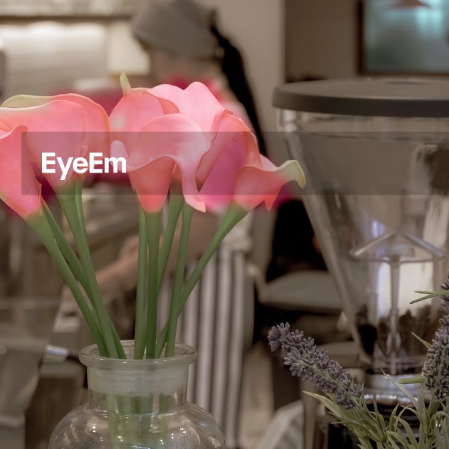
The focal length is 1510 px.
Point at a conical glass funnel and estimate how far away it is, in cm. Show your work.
Pixel: (397, 194)
Edges: (382, 371), (407, 81)
Apparent span = sqrt((407 - 382)^2 + (371 - 81)^2) = 291 px
True span ≈ 23.9 cm
Distance = focal length * true span / apparent span = 1510 * 23.9 / 291 = 124.0 cm
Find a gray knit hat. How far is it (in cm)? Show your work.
Pixel: (176, 26)
Edges: (135, 13), (217, 41)
Apparent span = sqrt((217 - 135)^2 + (41 - 13)^2) = 87 px
True span ≈ 18.5 cm
Distance = focal length * true span / apparent span = 1510 * 18.5 / 87 = 321.1 cm
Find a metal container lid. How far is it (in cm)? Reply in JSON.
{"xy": [401, 98], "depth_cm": 118.2}
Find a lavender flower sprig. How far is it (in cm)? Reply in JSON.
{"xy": [447, 340], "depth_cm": 93.6}
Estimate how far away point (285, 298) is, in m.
3.998
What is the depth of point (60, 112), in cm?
100.7
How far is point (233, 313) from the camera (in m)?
3.022
